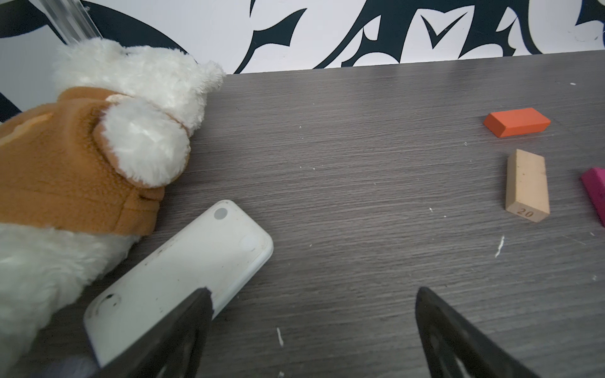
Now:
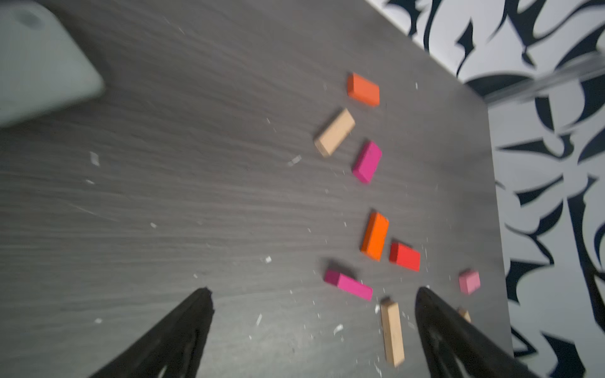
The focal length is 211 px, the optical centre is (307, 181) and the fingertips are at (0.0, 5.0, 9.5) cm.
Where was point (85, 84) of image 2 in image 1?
[261, 250]
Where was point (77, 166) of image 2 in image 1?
[266, 354]
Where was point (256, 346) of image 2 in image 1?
out of view
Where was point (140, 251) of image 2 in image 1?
out of view
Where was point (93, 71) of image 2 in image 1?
[265, 236]
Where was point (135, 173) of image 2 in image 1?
[322, 341]
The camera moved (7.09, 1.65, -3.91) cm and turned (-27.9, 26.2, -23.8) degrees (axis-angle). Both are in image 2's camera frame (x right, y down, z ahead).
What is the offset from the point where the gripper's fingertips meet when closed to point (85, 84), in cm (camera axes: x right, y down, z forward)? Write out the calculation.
In image 1: (261, 250)
Lens distortion: small
Without the rotation = (261, 250) rotated by (27.9, -26.2, 23.8) degrees = (133, 95)
Disparity in x = 133 - 85 = 48 px
Pixels from centre = 133 - 307 = -174 px
Depth = (focal length × move right - pixels from centre × move ahead) / disparity = (211 × 7.09 - (-174) × (-3.91)) / 48 = (1495.99 - 680.34) / 48 = 815.65 / 48 = 17.0 cm
Right of the camera ≈ -18.0 cm
Down from the camera ≈ -7.4 cm
From the fingertips = (right, down, depth) - fingertips = (-18.0, -7.4, 17.0) - (0.0, 5.0, 9.5) = (-18.0, -12.4, 7.5) cm
Is that point where the fingertips would close? no
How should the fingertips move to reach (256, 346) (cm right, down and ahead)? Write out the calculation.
In image 1: out of view, so can't triangulate
Depth ≈ 22.0 cm
Right of the camera ≈ -5.4 cm
Down from the camera ≈ 16.2 cm
From the fingertips = (right, down, depth) - fingertips = (-5.4, 16.2, 22.0) - (0.0, 5.0, 9.5) = (-5.4, 11.2, 12.5) cm
Is that point where the fingertips would close? no
